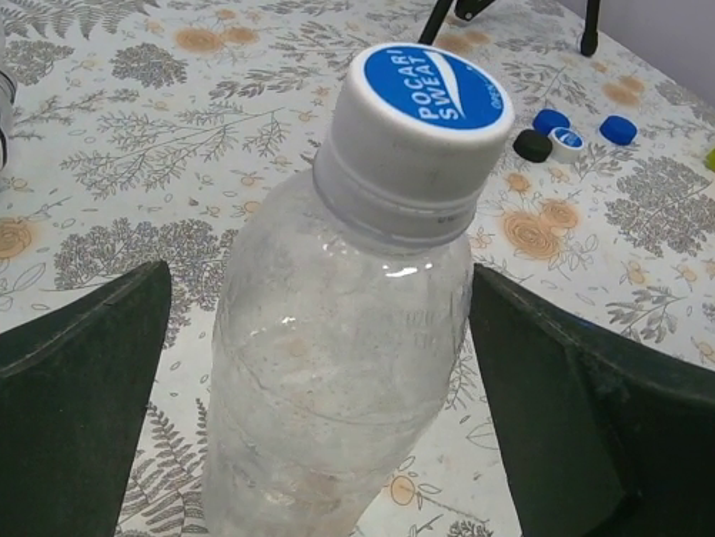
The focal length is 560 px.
Determine whether the black cap near 533,147 is positioned to the right of the gripper in the frame.
Yes
Advance the TCP 20 centimetres along its approach direction: would it remain short of the black cap near 533,147?
Yes
Is the gap between the fingertips and the bottle near 346,292 smaller than 2 centimetres?
No
